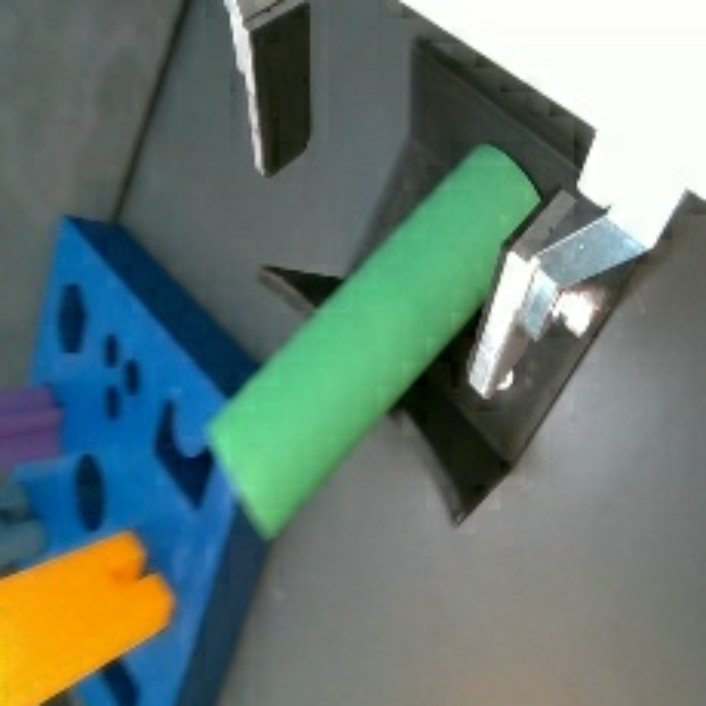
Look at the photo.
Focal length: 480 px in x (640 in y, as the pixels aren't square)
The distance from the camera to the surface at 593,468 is 218 millimeters.
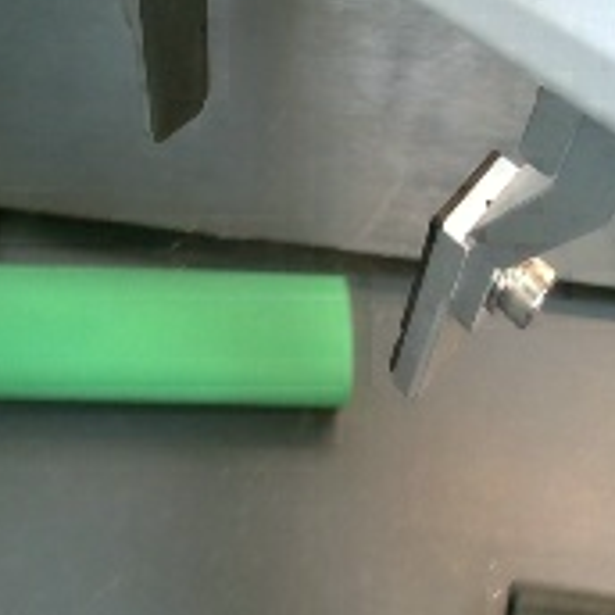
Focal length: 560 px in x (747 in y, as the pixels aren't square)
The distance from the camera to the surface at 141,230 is 258 millimeters.
